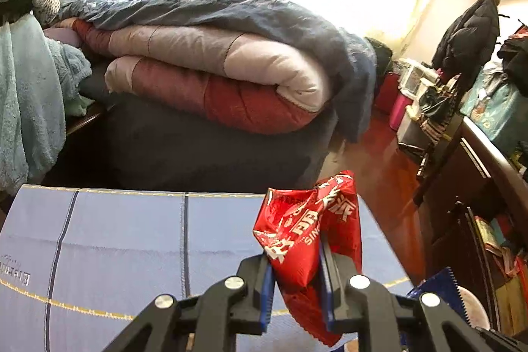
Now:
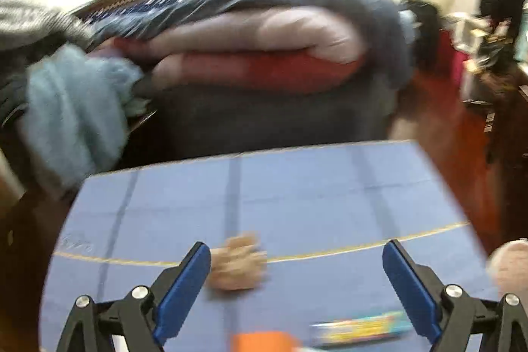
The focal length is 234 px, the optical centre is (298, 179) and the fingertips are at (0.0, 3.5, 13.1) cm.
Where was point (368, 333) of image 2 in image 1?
out of view
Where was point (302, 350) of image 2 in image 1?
out of view
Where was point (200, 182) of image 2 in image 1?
[148, 221]
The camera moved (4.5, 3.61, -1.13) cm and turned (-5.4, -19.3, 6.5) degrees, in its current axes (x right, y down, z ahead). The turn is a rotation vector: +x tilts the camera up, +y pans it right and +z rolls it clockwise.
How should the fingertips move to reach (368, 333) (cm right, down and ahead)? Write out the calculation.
Match in image 1: out of view, so can't triangulate
Depth by eye ≈ 15.4 cm
Right of the camera ≈ 5.8 cm
Down from the camera ≈ 12.6 cm
From the fingertips = (right, down, depth) − fingertips = (5.8, 12.6, 15.4) − (0.0, 3.5, 13.1) = (5.8, 9.1, 2.3) cm
Between the fingers? no
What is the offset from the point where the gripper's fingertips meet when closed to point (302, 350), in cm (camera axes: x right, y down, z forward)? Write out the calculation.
Match in image 1: out of view, so can't triangulate
Depth by eye ≈ 14.5 cm
Right of the camera ≈ 0.3 cm
Down from the camera ≈ 13.3 cm
From the fingertips = (right, down, depth) − fingertips = (0.3, 13.3, 14.5) − (0.0, 3.5, 13.1) = (0.3, 9.8, 1.4) cm
Between the fingers? no
